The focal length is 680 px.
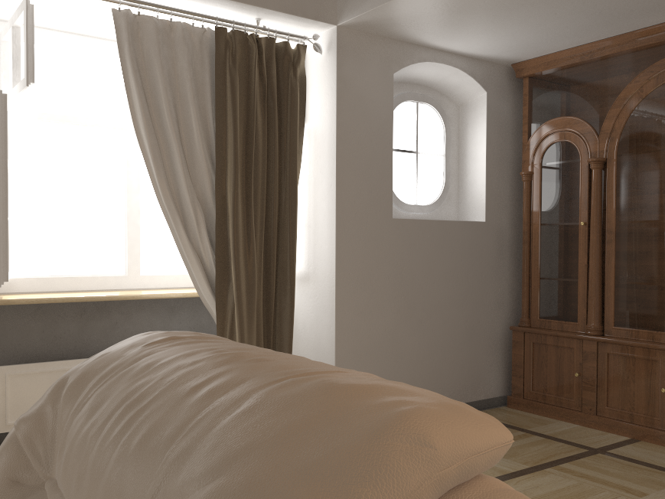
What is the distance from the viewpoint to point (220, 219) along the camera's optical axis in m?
3.52

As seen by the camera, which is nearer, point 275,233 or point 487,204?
point 275,233

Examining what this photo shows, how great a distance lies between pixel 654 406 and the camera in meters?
3.72

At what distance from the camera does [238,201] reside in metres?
3.49

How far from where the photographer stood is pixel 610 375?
3.94 meters

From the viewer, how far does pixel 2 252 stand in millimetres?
3139

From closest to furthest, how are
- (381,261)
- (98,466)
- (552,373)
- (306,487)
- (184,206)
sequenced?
(306,487) < (98,466) < (184,206) < (381,261) < (552,373)

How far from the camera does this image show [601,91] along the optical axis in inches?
160

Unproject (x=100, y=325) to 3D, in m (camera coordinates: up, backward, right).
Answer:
(-0.44, -3.94, -1.34)

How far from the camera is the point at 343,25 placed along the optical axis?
12.4 ft

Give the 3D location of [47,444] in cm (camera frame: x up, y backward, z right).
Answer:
(-34, -119, -50)

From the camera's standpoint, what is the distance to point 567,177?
424 cm

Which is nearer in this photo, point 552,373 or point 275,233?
point 275,233

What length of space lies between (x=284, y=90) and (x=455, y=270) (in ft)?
5.16

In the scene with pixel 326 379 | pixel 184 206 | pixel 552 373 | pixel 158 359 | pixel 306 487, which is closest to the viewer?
pixel 306 487

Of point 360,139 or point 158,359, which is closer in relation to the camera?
point 158,359

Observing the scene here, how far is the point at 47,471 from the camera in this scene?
3.85 feet

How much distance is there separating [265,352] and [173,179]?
97.7 inches

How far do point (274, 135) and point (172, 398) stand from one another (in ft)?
9.31

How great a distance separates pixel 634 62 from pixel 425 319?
6.29 ft

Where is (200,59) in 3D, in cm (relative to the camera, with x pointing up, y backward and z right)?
(98, -353, -68)

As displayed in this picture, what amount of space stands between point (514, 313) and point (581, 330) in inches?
23.6

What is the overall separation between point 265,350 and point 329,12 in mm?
2948
